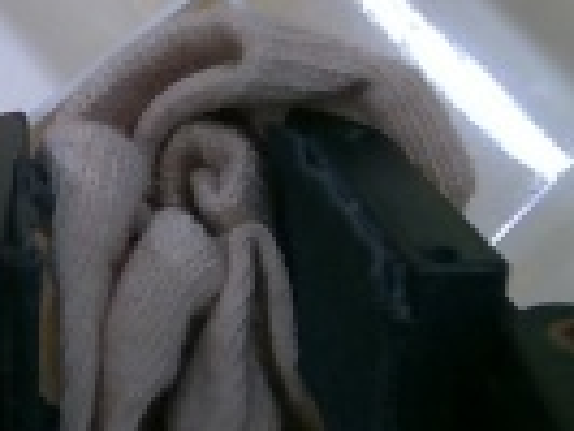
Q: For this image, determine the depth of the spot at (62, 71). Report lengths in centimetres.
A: Approximately 15.2 centimetres.
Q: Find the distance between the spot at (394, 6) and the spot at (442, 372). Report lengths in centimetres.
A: Approximately 10.0 centimetres.
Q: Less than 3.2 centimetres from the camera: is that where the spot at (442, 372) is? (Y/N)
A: N.
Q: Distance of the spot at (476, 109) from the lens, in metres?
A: Approximately 0.160 metres.
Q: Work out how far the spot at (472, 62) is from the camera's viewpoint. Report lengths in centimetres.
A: Approximately 16.1 centimetres.
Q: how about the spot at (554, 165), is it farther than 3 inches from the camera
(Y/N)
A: Y.
